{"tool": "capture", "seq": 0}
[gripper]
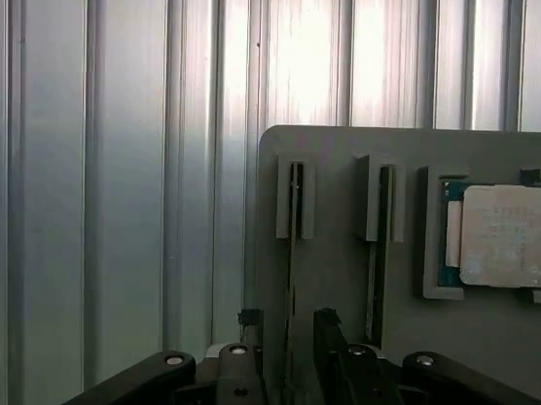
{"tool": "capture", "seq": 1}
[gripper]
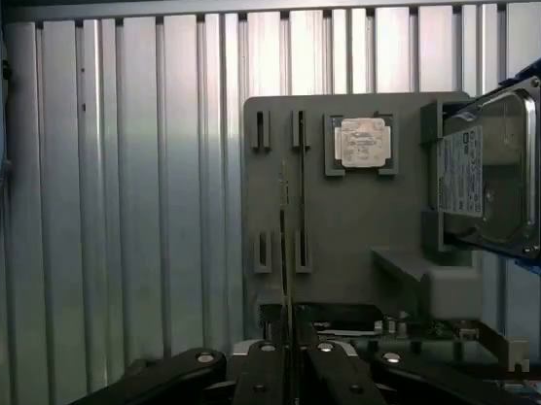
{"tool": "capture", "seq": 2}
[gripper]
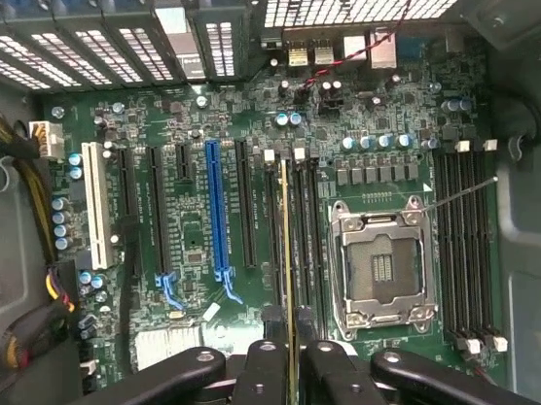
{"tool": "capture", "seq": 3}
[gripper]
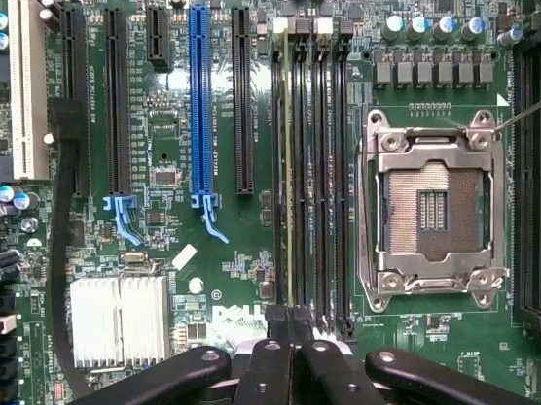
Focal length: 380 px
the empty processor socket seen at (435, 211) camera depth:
7.8 in
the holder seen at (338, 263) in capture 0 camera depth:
6.9 in
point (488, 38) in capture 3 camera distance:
7.8 in
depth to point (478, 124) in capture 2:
11.3 in
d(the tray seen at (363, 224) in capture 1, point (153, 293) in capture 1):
8.2 in
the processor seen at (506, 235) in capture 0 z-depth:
6.3 in
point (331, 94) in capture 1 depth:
13.9 in
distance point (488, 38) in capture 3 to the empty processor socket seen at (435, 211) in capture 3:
3.7 in
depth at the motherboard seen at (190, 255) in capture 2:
10.8 in
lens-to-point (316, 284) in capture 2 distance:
11.0 in
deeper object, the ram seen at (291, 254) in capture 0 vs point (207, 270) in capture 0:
Point (207, 270) in capture 0
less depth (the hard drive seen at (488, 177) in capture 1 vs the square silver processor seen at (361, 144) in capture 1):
The hard drive
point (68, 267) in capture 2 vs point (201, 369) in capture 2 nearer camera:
Point (201, 369) in capture 2
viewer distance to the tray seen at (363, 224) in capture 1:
13.9 in
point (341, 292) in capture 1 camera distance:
13.9 in
